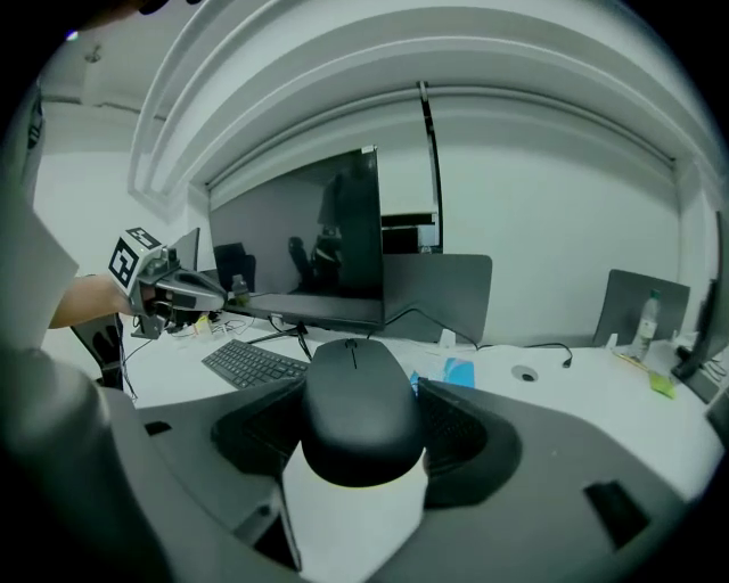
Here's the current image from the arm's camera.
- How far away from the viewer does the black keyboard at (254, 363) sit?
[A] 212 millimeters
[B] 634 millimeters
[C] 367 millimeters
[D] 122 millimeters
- [C]
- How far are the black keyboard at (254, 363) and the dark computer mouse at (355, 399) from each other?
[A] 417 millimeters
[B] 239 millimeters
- [A]
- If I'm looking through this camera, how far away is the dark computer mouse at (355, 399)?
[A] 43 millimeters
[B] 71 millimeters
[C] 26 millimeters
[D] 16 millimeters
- [B]
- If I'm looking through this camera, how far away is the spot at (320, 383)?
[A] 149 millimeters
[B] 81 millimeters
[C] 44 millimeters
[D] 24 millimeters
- [B]
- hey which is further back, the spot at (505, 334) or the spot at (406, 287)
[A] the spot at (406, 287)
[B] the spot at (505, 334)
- [B]
